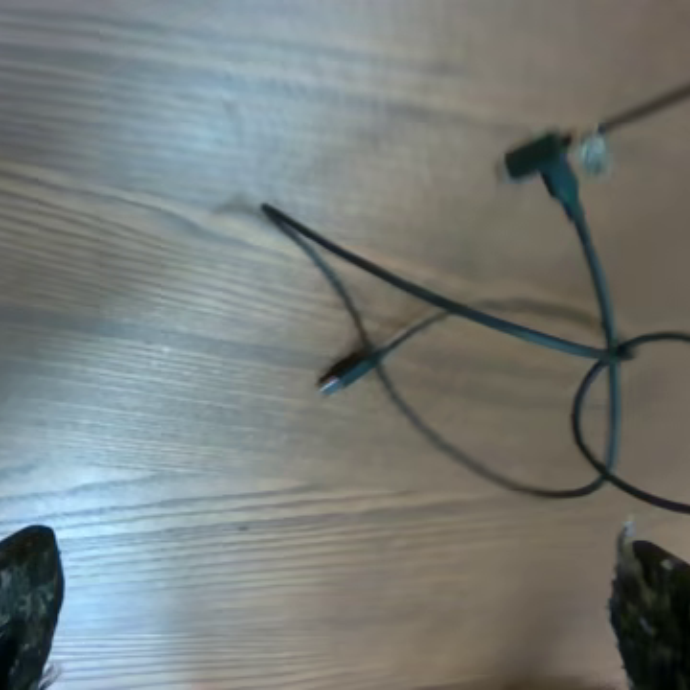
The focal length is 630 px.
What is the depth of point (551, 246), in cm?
44.0
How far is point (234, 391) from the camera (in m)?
0.390
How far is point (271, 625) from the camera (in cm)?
45.2
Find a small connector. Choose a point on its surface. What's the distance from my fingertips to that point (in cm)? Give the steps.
Where the fingertips would meet: at (340, 567), depth ≈ 9.5 cm
Small connector: at (355, 365), depth ≈ 41.3 cm
Forward = object depth - fingertip depth = 41.3 - 9.5 = 31.8 cm
Right of the fingertips ≈ 0.6 cm
Down from the fingertips ≈ -2.1 cm
Distance = sqrt(forward^2 + right^2 + down^2) = sqrt(31.8^2 + 0.6^2 + (-2.1)^2) = 31.9 cm
